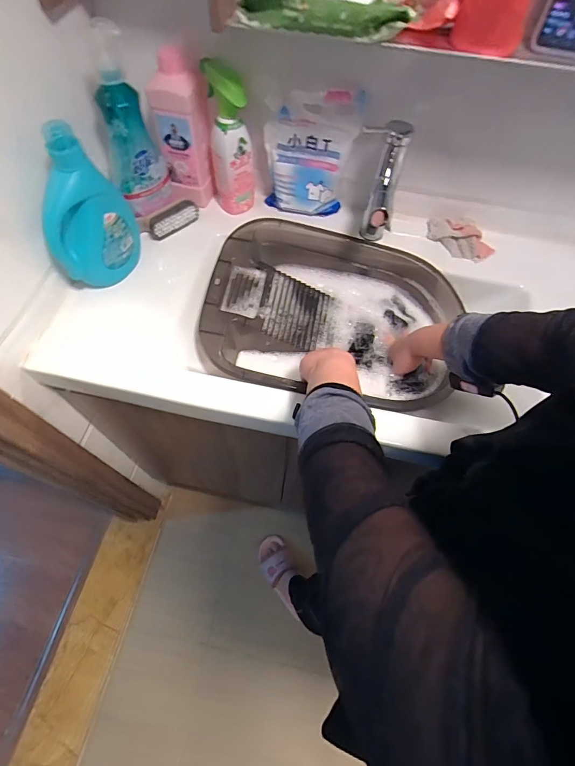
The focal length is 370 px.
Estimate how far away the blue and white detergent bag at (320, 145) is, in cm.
67.4
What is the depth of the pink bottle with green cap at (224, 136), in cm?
67.6
